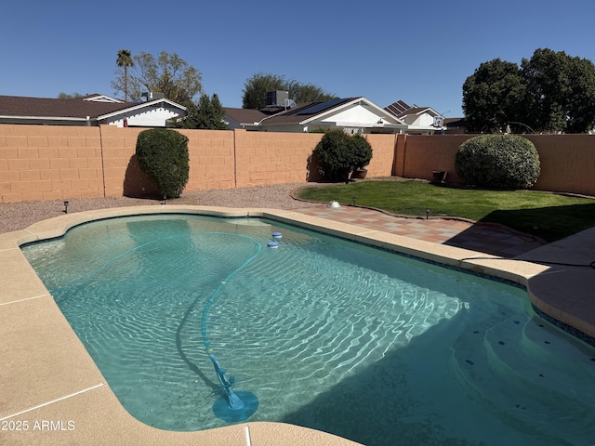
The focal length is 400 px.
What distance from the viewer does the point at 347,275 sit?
21.8 ft

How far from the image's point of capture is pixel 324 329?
4.71 metres

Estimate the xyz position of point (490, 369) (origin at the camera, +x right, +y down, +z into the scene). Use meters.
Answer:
(1.87, 1.42, 3.87)

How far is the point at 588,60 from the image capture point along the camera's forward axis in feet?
119

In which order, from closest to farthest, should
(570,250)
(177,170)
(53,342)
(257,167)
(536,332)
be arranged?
(53,342), (536,332), (570,250), (177,170), (257,167)

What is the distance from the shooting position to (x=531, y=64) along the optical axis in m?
37.4

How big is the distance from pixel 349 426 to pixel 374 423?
0.69ft

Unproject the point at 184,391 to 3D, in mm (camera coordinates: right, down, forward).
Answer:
(-986, 1473, 3492)

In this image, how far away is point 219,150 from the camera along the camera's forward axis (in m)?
14.6

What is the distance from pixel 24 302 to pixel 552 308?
603 centimetres

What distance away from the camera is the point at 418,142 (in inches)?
761

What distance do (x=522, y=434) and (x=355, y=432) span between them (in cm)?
127

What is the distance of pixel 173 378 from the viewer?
12.1ft

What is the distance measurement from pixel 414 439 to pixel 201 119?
81.5ft

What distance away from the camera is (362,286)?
20.2ft

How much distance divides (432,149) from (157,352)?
17228 millimetres

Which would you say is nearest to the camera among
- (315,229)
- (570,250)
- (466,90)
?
(570,250)

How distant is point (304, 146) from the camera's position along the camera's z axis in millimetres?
17031

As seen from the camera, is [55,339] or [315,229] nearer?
[55,339]

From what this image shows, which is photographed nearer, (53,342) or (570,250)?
(53,342)

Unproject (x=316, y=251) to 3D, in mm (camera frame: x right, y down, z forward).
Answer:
(382, 568, 8016)

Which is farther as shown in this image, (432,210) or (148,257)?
(432,210)

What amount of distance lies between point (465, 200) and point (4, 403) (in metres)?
12.5
